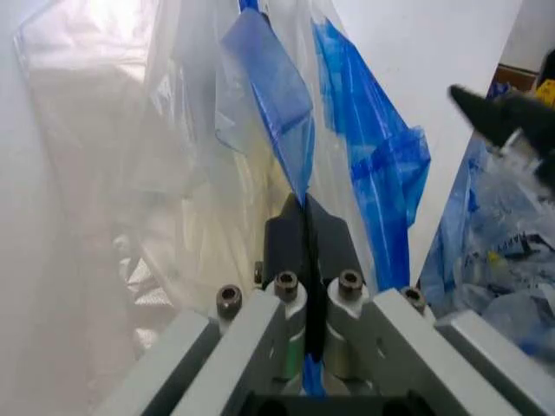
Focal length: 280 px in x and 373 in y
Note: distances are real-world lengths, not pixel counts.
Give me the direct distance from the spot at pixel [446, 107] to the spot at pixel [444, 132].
0.037 metres
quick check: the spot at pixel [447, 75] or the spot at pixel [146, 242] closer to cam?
The spot at pixel [146, 242]
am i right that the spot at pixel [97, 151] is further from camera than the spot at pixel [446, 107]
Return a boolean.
False
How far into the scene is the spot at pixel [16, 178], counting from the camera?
0.208 metres
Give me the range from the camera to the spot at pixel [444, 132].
0.480 metres
